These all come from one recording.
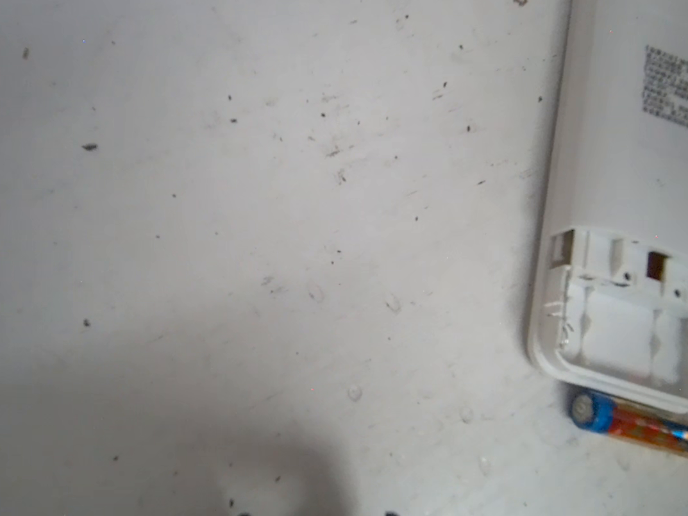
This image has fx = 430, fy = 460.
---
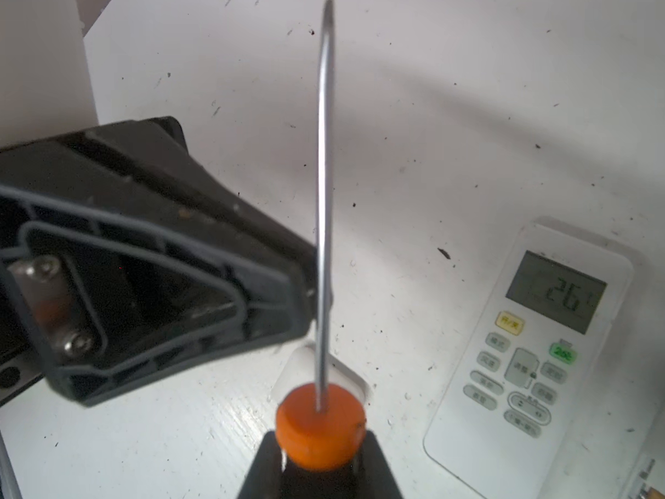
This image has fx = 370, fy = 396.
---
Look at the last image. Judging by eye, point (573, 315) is 19 centimetres from the camera.
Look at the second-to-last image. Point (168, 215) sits 10 centimetres from the camera.
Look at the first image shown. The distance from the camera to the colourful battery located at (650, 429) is 12 centimetres.
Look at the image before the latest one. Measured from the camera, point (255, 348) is 10 centimetres away.
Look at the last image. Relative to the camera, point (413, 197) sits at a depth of 25 centimetres.
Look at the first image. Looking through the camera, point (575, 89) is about 13 centimetres away.
